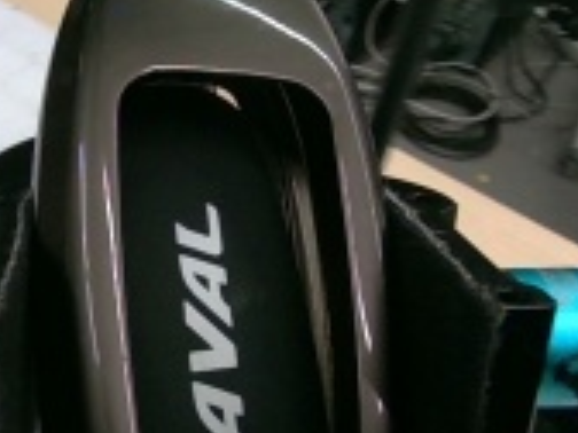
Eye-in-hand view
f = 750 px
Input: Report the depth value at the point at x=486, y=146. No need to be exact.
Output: 65 in
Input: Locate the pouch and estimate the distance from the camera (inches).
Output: I don't see the pouch anywhere in the frame.
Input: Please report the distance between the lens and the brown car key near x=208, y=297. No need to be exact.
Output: 3 in
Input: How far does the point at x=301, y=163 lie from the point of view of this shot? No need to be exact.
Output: 4 in
